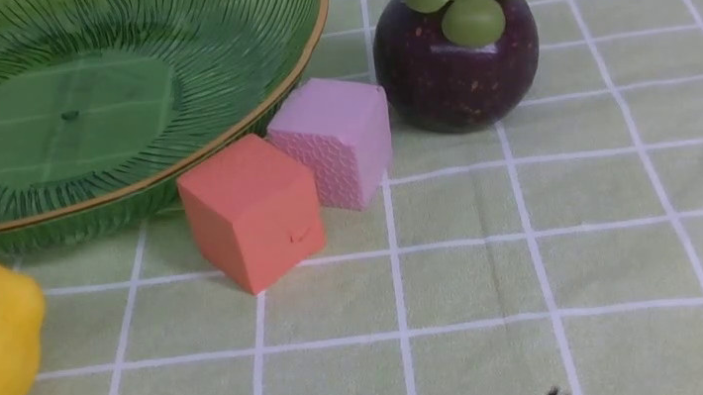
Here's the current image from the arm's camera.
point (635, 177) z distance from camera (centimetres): 33.2
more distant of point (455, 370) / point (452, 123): point (452, 123)
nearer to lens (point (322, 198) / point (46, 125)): point (322, 198)
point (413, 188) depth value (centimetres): 34.4
